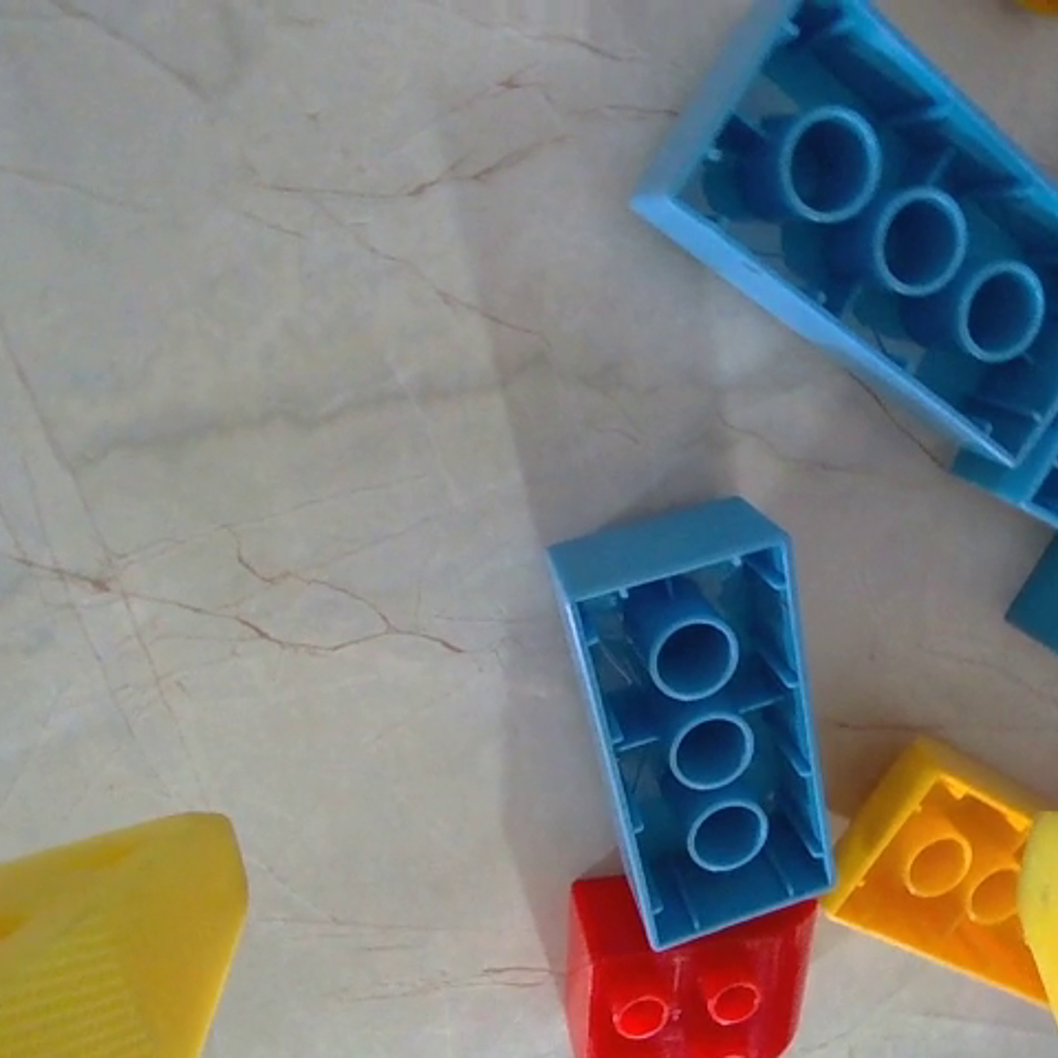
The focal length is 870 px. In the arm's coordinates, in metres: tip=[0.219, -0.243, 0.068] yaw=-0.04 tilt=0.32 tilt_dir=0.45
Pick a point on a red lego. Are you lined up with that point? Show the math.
Red lego: at (721, 992)
Spot straight below the gripper: (539, 656)
Offset right in the image ~ 0.023 m
Offset up in the image ~ -0.053 m
Image right, in the arm's axes = (cos(yaw), sin(yaw)) = (cos(-0.04), sin(-0.04)) = (0.999, -0.040)
Image up, in the arm's axes = (-sin(yaw), cos(yaw)) = (0.040, 0.999)
Move = offset right * image right + offset up * image up = 0.023 * (0.999, -0.040) + (-0.053) * (0.040, 0.999) = (0.021, -0.054) m
Target = tip + move = (0.219, -0.243) + (0.021, -0.054) = (0.240, -0.297) m
Distance to move = sqrt(0.021**2 + (-0.054)**2) = 0.058 m
Lined up (within 0.02 m)? 0.058 >= 0.02, so no
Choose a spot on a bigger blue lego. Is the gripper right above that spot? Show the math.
Bigger blue lego: at (677, 600)
Spot straight below the gripper: (539, 656)
Offset right in the image ~ 0.016 m
Offset up in the image ~ 0.016 m
Image right, in the arm's axes = (cos(yaw), sin(yaw)) = (cos(-0.04), sin(-0.04)) = (0.999, -0.040)
Image up, in the arm's axes = (-sin(yaw), cos(yaw)) = (0.040, 0.999)
Move = offset right * image right + offset up * image up = 0.016 * (0.999, -0.040) + 0.016 * (0.040, 0.999) = (0.017, 0.015) m
Target = tip + move = (0.219, -0.243) + (0.017, 0.015) = (0.236, -0.228) m
Distance to move = sqrt(0.017**2 + 0.015**2) = 0.023 m
Lined up (within 0.02 m)? 0.023 >= 0.02, so no
